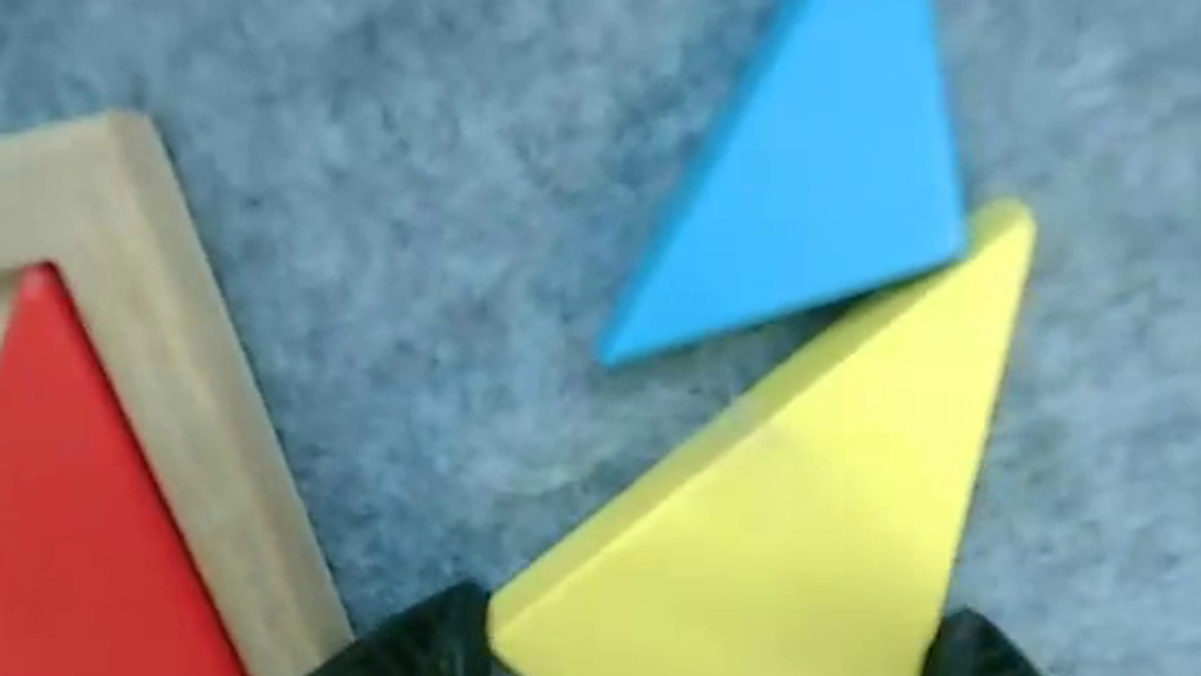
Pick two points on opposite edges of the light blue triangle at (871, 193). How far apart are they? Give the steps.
Actual size: about 2.4 cm
Endpoints: (724, 115), (964, 242)
Size in the image = sqrt((964 - 724)^2 + (242 - 115)^2) = 272 px
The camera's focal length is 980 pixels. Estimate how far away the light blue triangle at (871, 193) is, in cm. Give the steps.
Distance = focal length * actual size / size in the image = 980 * 2.4 / 272 = 8.6 cm
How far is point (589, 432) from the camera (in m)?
0.104
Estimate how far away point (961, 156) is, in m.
0.092
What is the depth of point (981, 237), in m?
0.090
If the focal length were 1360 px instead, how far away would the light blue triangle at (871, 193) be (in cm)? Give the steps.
Distance = focal length * actual size / size in the image = 1360 * 2.4 / 272 = 12.0 cm
